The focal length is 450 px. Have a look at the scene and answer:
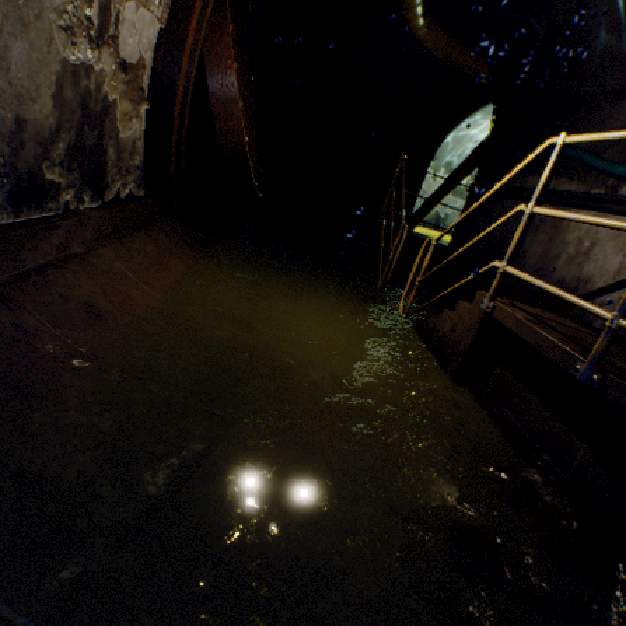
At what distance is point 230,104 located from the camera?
13.9 ft

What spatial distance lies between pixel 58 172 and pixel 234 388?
1.75m

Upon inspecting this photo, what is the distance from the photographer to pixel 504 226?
21.8 ft

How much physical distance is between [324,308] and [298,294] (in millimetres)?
443

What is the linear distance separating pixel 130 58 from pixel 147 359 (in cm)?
235

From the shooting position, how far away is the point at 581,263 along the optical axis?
190 inches

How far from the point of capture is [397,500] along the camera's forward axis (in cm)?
241

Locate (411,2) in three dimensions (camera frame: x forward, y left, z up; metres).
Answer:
(7.35, -1.55, 4.94)

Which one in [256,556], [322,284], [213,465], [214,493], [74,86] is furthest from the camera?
[322,284]

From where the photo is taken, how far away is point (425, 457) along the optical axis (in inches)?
116

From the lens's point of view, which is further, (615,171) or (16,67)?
(615,171)

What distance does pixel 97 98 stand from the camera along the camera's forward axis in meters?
3.04

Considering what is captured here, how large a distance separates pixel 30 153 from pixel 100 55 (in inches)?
36.7

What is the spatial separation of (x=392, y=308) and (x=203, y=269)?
2.68 metres

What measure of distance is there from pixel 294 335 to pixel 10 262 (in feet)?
8.16

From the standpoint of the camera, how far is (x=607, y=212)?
4.68 m

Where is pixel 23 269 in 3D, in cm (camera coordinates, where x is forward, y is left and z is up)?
(249, 164, 24)

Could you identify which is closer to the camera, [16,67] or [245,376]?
[16,67]

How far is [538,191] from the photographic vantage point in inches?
132

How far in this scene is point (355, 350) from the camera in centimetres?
446

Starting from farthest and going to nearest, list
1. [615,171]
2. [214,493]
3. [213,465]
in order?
[615,171]
[213,465]
[214,493]

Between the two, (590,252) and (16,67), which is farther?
(590,252)

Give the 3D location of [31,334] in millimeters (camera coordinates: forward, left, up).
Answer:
(2158, 1382, -109)
